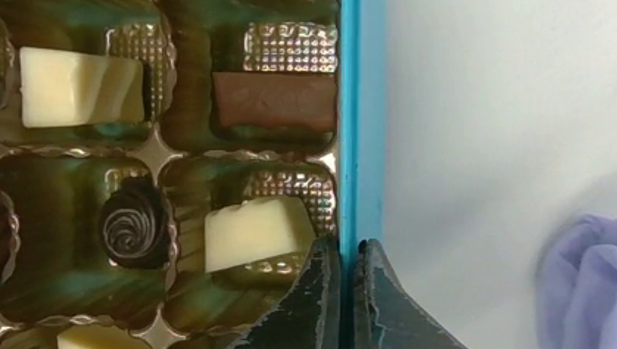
From the lens, the teal wall @ (360,44) is about 12.3 centimetres away.
Point (114,86) has a depth from the camera of 18.6 centimetres.
Measured from the camera, point (613,240) is 23.3 centimetres away.
Measured from the camera, the farther of point (3,296) and point (389,295) is point (3,296).
